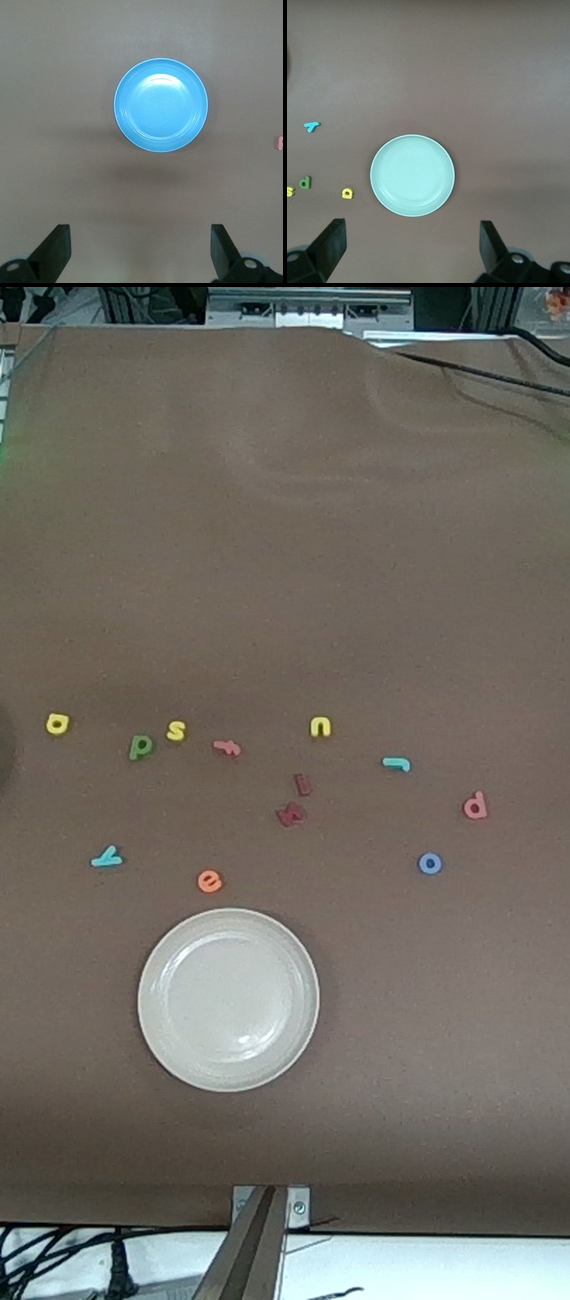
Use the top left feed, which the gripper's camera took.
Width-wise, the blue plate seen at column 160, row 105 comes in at 19.9 centimetres.
